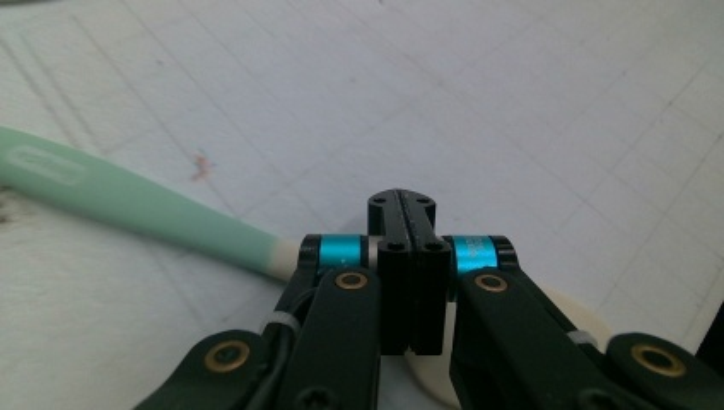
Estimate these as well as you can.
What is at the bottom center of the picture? A black robot gripper
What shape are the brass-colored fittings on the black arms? Round rings
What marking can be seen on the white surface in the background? It has faint straight lines crossing it like a grid.
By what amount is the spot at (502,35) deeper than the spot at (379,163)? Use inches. 1.7 inches.
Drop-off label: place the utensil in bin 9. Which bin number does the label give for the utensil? The label says the utensil goes in bin 9.
